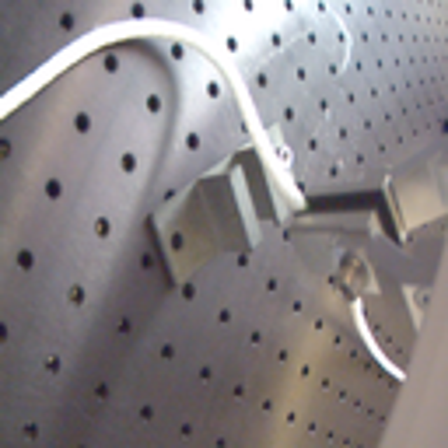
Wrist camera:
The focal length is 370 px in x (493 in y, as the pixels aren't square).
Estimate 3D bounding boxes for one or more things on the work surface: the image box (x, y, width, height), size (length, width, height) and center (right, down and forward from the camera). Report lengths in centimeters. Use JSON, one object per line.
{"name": "gray metal bracket", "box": [150, 147, 140, 137], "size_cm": [5.2, 3.0, 3.0], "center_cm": [-0.3, -0.2, 17.0]}

